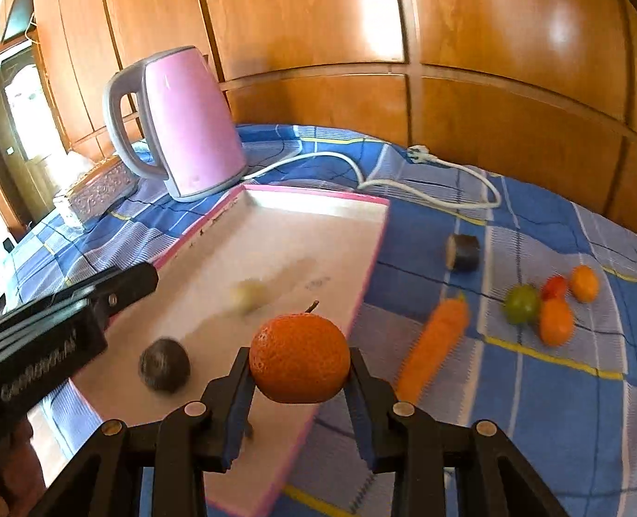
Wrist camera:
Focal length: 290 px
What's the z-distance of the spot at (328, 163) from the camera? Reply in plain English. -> The camera is 0.441 meters from the spot at (328, 163).
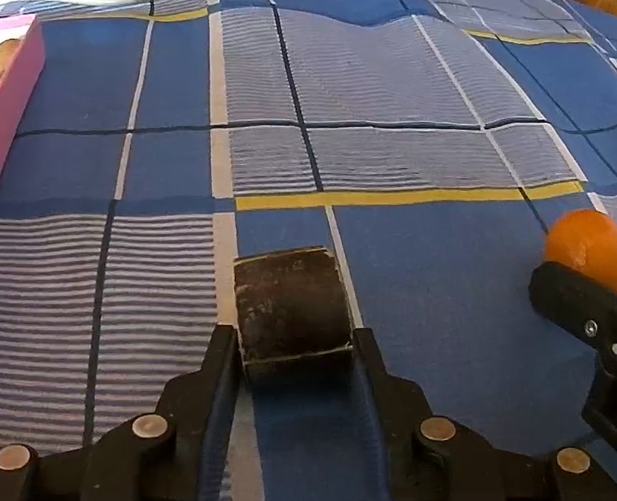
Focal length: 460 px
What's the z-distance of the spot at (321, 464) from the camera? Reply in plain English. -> The camera is 0.109 meters from the spot at (321, 464).
